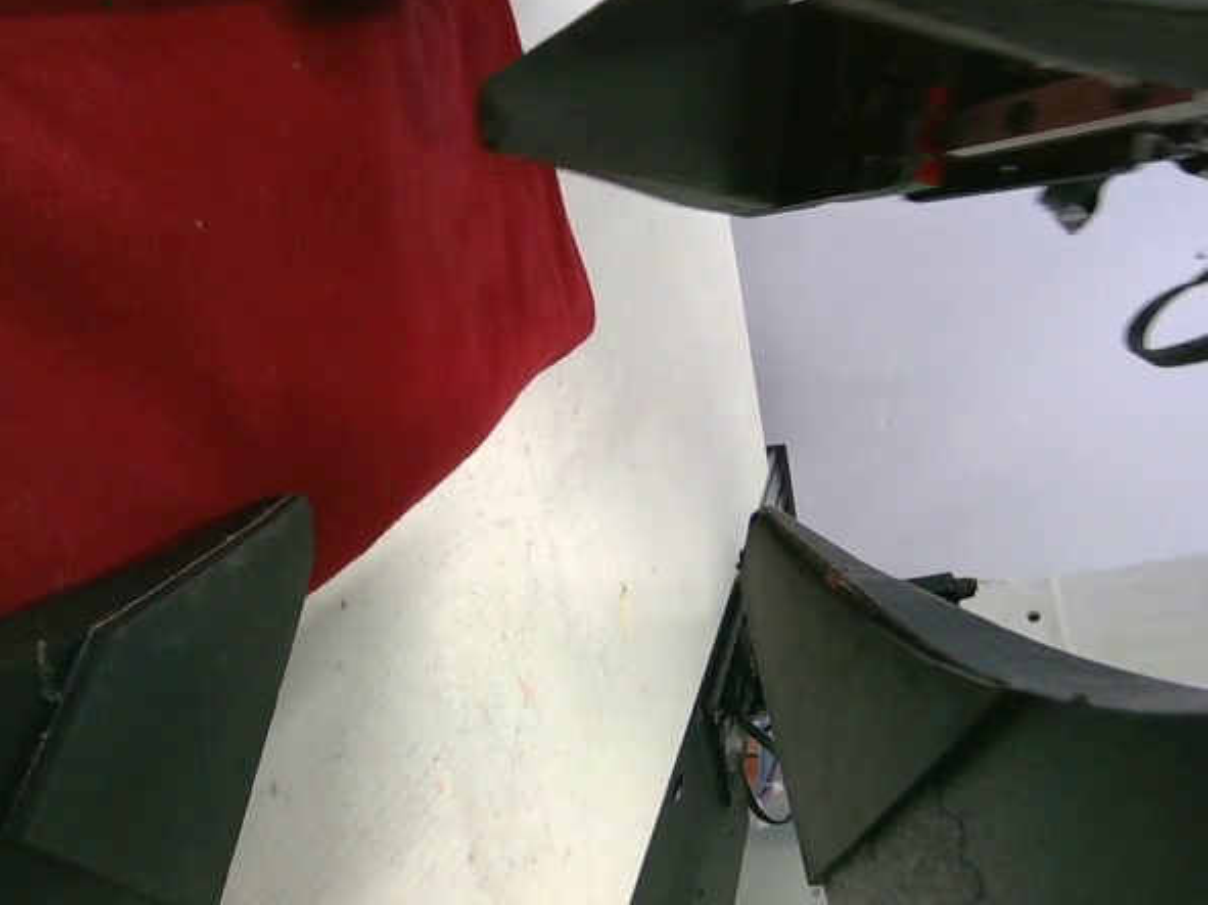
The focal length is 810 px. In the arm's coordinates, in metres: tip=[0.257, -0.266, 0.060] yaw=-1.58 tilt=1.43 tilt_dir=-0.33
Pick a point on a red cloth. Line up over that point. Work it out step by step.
Red cloth: at (223, 266)
Where the gripper would land: (330, 533)
Error right in the image ≈ -0.040 m
Error up in the image ≈ 0.041 m
Image right, in the arm's axes = (cos(yaw), sin(yaw)) = (cos(-1.58), sin(-1.58)) = (-0.009, -1.000)
Image up, in the arm's axes = (-sin(yaw), cos(yaw)) = (1.000, -0.009)
Move = error right × image right + error up × image up = -0.040 × (-0.009, -1.000) + 0.041 × (1.000, -0.009) = (0.041, 0.040) m
Goal = tip + move = (0.257, -0.266) + (0.041, 0.040) = (0.298, -0.226) m
Length of the move = √(0.041² + 0.040²) = 0.057 m
Lined up before the move (within 0.02 m)? 0.057 ≥ 0.02, so no
